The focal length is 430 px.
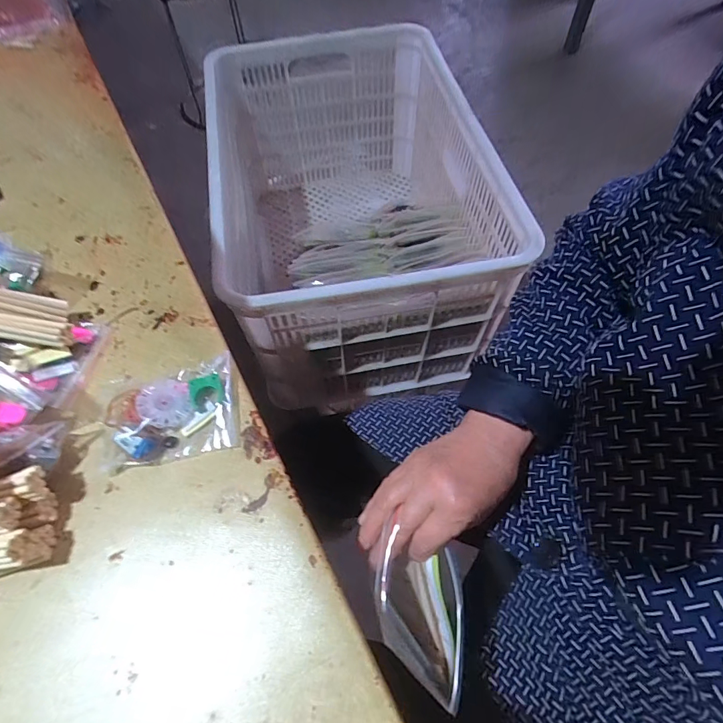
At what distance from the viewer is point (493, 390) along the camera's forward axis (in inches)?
13.98

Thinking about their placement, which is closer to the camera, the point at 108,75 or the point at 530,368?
the point at 530,368

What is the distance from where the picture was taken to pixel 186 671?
262 mm

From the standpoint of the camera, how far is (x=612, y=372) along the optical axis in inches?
10.56

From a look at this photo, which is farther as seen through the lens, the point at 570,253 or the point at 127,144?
the point at 127,144

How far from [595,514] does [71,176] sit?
58.7cm

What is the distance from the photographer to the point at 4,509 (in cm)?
27.1

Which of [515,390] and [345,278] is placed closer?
[515,390]

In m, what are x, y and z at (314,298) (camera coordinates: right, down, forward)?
(-0.057, -0.076, 0.524)

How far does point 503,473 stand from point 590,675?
0.603ft

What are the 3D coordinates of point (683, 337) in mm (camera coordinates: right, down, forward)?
(180, -13, 242)

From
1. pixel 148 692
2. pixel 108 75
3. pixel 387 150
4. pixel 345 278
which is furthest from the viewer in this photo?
pixel 108 75

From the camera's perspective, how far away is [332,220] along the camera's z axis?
1006 millimetres

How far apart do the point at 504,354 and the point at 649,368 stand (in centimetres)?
12.4

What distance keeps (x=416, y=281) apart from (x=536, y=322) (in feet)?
0.603

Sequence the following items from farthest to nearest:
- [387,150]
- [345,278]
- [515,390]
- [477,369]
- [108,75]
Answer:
[108,75] > [387,150] > [345,278] > [477,369] > [515,390]

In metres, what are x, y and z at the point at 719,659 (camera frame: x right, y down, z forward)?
(0.161, 0.134, 0.194)

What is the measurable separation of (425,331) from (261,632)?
1.486 feet

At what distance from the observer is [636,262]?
332 mm

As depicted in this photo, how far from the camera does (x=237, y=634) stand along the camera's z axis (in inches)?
10.61

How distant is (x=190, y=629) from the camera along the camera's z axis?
0.273 metres

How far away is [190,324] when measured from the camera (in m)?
0.380

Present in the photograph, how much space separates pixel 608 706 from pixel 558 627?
0.062 meters
